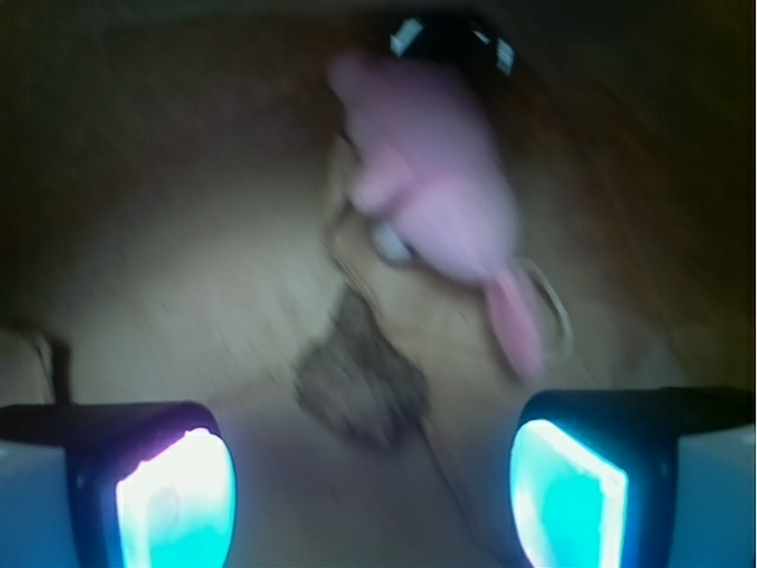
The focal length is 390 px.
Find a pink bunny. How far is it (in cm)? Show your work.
Position in the image: (432, 182)
Opposite edges: (383, 232), (511, 193)
Span in the image = √((511 - 383)² + (232 - 193)²) = 134 px
True span ≈ 3.5 cm
Distance from the camera = focal length · true span / span in the image = 390 · 3.5 / 134 = 10.2 cm
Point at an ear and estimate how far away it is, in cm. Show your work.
Position in the image: (511, 296)
Opposite edges: (505, 268), (525, 378)
Span in the image = √((525 - 505)² + (378 - 268)²) = 112 px
True span ≈ 3.2 cm
Distance from the camera = focal length · true span / span in the image = 390 · 3.2 / 112 = 11.1 cm
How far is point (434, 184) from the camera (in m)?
0.099
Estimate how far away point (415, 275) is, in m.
0.128
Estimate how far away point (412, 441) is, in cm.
12.3
